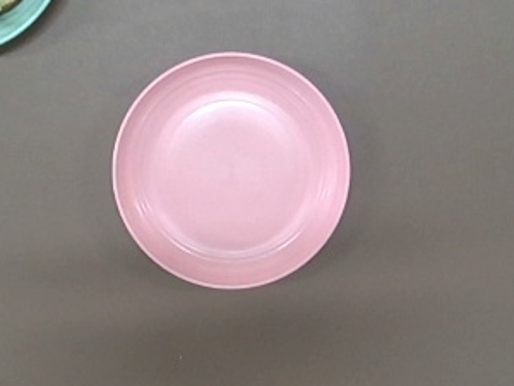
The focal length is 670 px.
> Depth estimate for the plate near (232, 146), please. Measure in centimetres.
56.8 cm
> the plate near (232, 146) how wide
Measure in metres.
0.195 m
